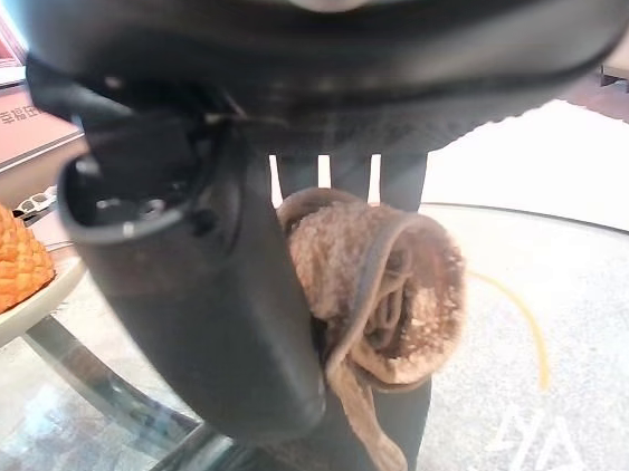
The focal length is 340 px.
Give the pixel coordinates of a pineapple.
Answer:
[0,255]

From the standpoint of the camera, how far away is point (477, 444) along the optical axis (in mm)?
434

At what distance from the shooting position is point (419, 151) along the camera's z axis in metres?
0.07

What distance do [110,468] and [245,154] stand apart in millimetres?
702

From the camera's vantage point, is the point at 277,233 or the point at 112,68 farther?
the point at 277,233

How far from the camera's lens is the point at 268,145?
67mm

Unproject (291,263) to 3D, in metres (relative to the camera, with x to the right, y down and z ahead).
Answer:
(-0.005, 0.007, 0.080)

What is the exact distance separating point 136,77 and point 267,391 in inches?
2.75

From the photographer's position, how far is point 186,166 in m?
0.06

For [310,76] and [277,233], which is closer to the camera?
[310,76]

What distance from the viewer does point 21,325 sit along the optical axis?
29.0 cm

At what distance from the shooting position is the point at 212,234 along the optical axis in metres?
0.06

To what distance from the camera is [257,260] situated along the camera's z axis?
0.229 ft

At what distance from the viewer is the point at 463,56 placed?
0.05m

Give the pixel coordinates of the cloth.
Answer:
(386, 294)

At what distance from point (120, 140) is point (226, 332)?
0.04 m

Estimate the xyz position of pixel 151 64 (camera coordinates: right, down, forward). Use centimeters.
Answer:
(-2.4, -2.5, 5.2)

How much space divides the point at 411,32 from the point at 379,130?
0.02m
